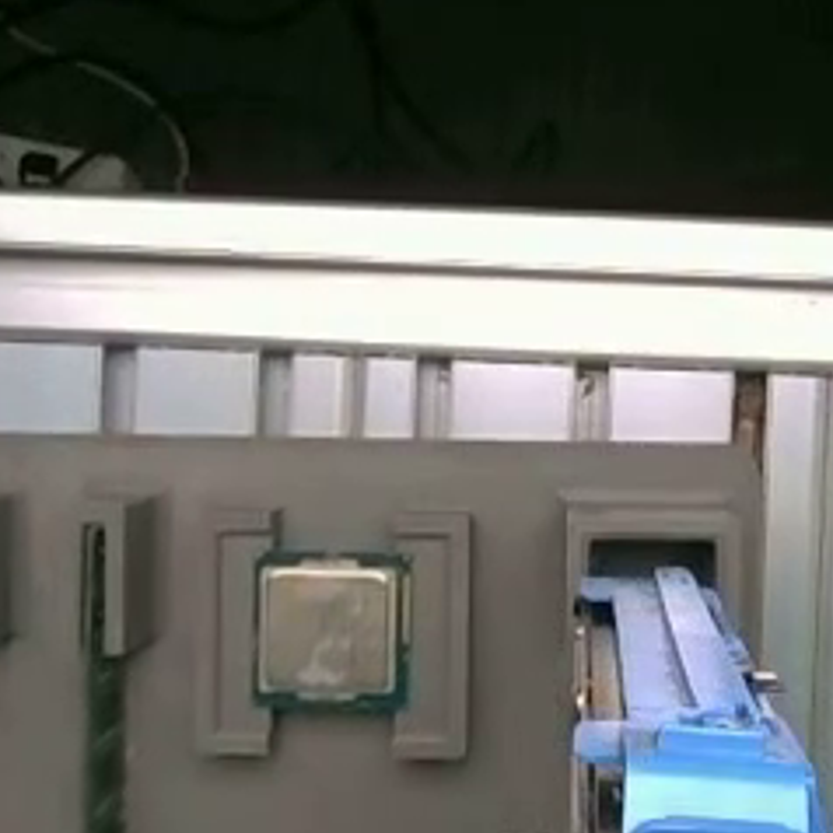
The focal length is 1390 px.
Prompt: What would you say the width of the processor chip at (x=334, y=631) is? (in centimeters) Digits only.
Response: 3.6

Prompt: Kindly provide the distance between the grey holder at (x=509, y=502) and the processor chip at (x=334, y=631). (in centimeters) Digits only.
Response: 5.2

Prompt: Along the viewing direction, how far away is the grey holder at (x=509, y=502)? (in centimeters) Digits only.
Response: 34.1

